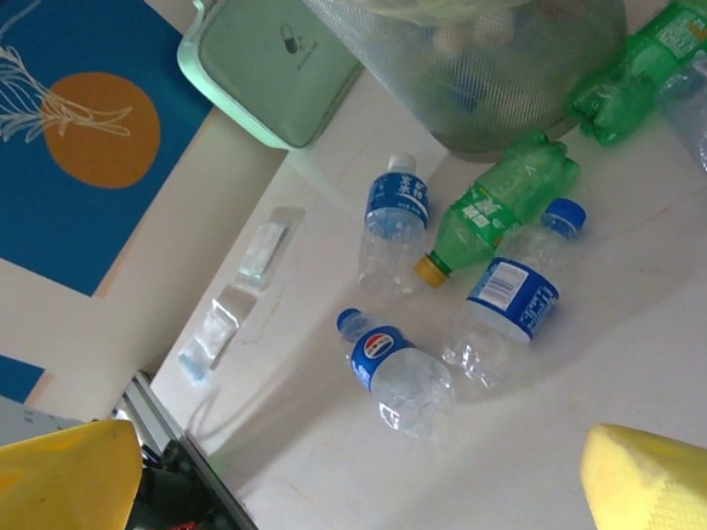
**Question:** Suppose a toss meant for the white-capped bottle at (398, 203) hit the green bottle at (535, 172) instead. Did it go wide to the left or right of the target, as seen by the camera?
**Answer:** right

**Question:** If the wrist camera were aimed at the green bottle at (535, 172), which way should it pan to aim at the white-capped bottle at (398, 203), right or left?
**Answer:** left

